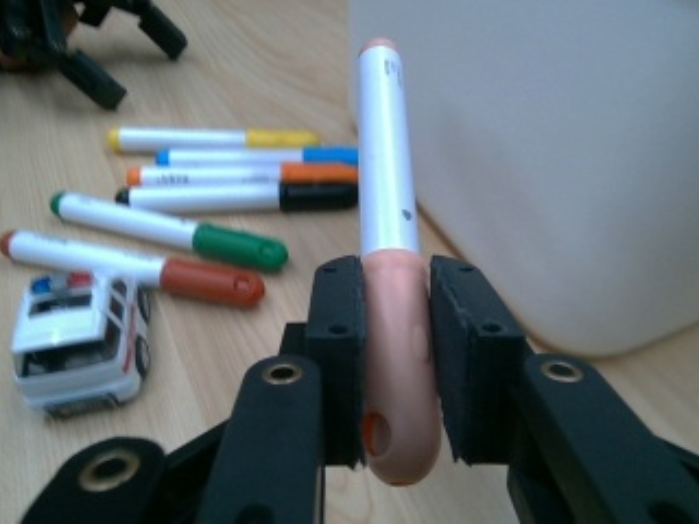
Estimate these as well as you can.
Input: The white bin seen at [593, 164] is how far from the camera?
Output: about 15.0 cm
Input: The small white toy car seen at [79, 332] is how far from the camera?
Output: about 16.3 cm
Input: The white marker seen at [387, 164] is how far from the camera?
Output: about 13.2 cm
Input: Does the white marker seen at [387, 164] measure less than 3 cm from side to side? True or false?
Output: true
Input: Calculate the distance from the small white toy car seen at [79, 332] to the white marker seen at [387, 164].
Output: about 12.0 cm
